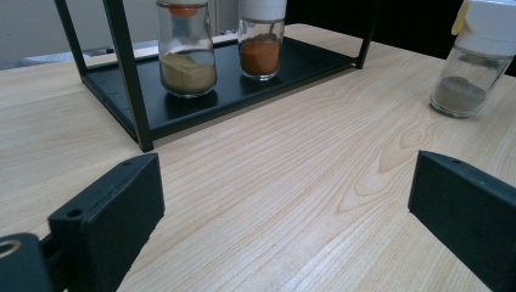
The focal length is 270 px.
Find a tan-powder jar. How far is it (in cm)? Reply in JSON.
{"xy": [185, 55], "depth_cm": 28.2}
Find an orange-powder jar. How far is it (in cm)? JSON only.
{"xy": [262, 43], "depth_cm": 34.4}
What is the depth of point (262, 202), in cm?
20.0
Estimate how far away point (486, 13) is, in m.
0.28
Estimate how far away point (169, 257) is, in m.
0.16
